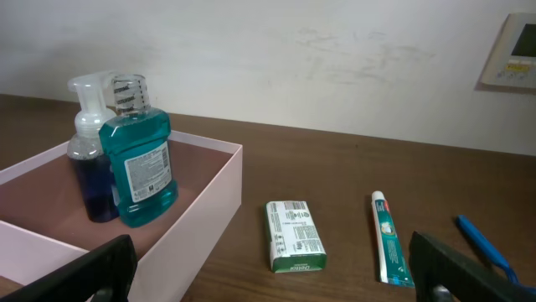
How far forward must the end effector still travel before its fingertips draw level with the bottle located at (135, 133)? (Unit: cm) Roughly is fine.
19 cm

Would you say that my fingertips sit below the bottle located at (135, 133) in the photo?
Yes

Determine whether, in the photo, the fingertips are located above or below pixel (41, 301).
Above

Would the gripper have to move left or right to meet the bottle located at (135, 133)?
Left

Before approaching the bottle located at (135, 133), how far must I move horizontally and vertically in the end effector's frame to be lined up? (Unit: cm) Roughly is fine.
Left: 14 cm, then down: 3 cm

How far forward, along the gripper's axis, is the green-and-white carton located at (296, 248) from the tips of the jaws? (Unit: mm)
142 mm

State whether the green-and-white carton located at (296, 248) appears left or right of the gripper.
Right

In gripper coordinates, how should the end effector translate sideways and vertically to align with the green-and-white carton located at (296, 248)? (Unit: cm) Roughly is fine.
Right: 3 cm, then down: 14 cm

